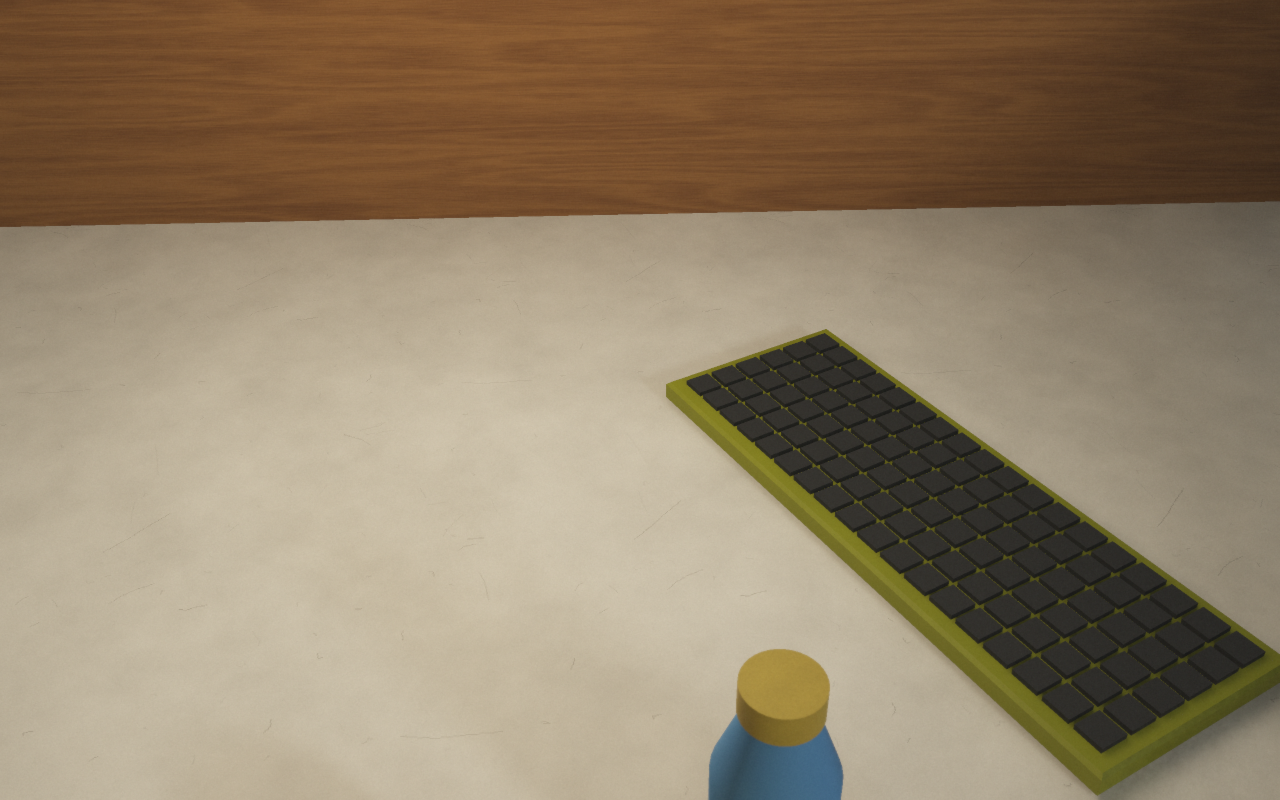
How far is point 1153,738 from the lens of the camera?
1.731 ft

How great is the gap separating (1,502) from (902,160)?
70.1 centimetres

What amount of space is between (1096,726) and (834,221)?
54.1cm

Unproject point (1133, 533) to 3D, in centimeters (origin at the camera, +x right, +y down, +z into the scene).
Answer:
(27.5, 7.4, 66.1)

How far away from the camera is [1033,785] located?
52.4cm

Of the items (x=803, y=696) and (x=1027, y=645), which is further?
(x=1027, y=645)

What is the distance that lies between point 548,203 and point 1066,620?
1.855ft

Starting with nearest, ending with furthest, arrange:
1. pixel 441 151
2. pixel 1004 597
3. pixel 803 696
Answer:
pixel 803 696 → pixel 1004 597 → pixel 441 151

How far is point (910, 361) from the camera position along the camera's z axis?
0.81 metres

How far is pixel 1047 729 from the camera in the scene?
1.752ft

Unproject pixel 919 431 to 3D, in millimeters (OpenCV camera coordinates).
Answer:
(168, 19, 712)

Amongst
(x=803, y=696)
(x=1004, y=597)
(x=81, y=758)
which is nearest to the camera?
(x=803, y=696)

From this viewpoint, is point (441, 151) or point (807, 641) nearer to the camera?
point (807, 641)

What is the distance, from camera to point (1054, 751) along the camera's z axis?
1.750 feet

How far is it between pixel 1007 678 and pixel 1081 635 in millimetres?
48

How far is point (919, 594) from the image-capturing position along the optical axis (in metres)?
0.60

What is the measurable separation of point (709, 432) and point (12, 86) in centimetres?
62.0

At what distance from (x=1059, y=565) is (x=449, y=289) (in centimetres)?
48.5

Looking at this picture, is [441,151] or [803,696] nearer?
[803,696]

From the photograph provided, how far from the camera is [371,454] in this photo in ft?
2.38

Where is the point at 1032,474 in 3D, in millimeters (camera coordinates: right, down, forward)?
(233, 44, 705)

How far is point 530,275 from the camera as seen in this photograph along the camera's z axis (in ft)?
2.99

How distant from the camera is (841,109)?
94.8 cm
